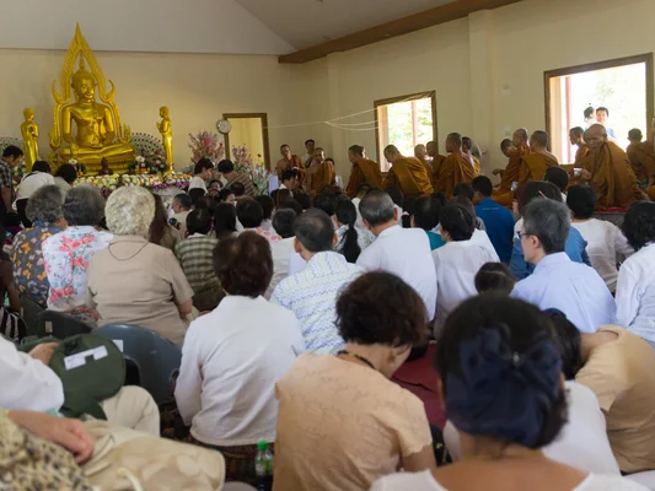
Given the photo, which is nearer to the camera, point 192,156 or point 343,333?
point 343,333

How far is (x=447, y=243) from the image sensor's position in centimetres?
408

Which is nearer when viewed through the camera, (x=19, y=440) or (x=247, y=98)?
(x=19, y=440)

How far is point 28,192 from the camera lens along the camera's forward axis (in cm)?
791

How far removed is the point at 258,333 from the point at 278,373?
0.47 feet

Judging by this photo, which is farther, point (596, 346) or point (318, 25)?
point (318, 25)

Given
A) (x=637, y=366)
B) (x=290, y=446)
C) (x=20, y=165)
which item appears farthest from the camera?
(x=20, y=165)

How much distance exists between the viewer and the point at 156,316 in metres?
3.11

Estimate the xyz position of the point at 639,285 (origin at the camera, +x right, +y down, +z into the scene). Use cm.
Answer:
(128, 16, 299)

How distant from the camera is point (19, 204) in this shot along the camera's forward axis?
7.73 metres

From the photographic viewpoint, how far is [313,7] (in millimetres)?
11569

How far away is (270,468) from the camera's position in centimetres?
214

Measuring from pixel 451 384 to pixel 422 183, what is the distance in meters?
7.99

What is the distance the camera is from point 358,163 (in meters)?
9.90

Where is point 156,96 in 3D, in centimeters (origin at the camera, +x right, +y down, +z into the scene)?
(-295, -258, 1248)

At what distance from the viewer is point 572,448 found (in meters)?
1.57

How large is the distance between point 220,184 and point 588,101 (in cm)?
475

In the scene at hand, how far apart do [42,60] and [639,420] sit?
37.4 feet

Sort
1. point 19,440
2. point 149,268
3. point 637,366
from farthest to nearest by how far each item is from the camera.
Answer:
1. point 149,268
2. point 637,366
3. point 19,440

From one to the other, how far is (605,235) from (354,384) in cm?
315

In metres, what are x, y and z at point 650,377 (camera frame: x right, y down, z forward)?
(0.92, 0.38, 2.07)

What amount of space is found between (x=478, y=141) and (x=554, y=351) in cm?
929

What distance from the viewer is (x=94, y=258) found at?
3.14m
